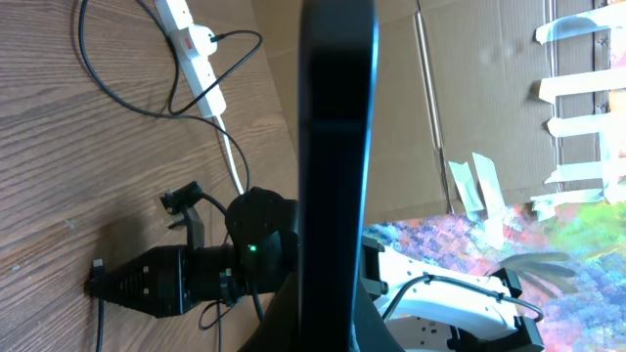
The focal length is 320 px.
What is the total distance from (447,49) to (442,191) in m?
0.407

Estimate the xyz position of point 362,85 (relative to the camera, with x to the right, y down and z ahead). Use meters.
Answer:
(0.007, -0.013, 0.045)

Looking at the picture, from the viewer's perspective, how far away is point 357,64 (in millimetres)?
44

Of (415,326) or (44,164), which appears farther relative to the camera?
(415,326)

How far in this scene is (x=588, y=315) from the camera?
1.045m

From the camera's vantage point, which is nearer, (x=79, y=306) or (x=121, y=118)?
(x=79, y=306)

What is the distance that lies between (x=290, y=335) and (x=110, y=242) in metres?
0.376

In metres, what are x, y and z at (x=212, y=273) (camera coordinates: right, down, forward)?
(-0.102, 0.098, 0.320)

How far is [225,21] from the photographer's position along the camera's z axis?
73.5cm

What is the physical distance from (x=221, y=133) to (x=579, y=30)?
0.917 meters

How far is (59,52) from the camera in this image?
346mm

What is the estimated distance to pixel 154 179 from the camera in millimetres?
442

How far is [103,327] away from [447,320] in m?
0.384

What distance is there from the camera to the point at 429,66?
875 mm

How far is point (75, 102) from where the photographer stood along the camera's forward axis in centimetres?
35.4

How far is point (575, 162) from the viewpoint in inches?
35.31

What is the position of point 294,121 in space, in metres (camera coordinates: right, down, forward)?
(-0.060, -0.173, 1.004)

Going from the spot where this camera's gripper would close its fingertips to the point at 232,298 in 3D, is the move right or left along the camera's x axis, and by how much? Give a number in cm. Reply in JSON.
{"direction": "left", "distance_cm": 8.3}

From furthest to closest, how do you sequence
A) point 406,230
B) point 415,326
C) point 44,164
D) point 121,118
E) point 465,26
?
point 406,230, point 465,26, point 415,326, point 121,118, point 44,164

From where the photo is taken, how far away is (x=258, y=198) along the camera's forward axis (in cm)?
29.8

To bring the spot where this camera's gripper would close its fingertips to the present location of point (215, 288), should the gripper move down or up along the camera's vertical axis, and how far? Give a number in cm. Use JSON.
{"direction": "down", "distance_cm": 8.0}

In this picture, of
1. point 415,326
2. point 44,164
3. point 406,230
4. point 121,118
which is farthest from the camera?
point 406,230

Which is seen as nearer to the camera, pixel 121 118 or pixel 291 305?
pixel 291 305

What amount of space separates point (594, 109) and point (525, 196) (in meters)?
0.286

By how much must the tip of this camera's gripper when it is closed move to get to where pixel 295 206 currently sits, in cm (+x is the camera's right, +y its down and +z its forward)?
(-1.6, -0.6, 19.8)

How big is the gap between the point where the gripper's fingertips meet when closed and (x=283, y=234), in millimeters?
188

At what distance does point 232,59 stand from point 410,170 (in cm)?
59.2
